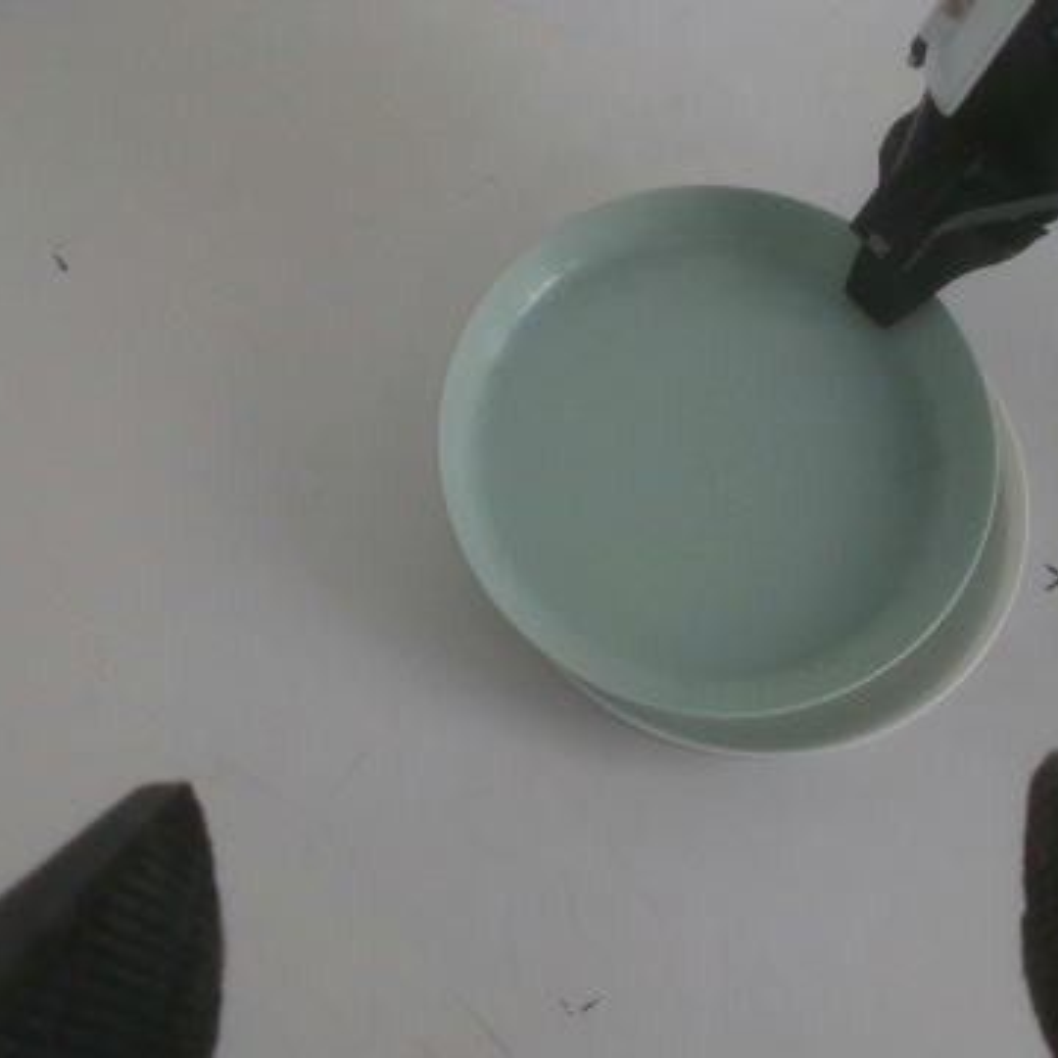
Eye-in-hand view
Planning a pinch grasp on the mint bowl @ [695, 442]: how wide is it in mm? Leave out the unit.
196

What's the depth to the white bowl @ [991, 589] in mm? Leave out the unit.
434

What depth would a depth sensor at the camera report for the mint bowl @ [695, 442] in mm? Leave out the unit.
438

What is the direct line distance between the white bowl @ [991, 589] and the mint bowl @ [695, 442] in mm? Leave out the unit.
108

